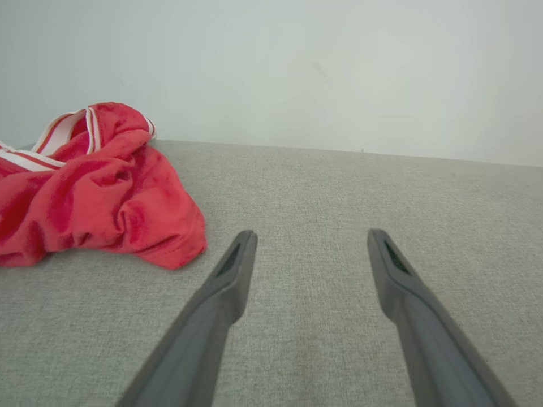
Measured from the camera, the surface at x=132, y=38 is 0.568 m away.
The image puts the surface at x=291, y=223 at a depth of 0.249 m.
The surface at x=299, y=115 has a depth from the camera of 0.650 m.
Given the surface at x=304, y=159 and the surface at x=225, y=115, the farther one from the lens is the surface at x=225, y=115.
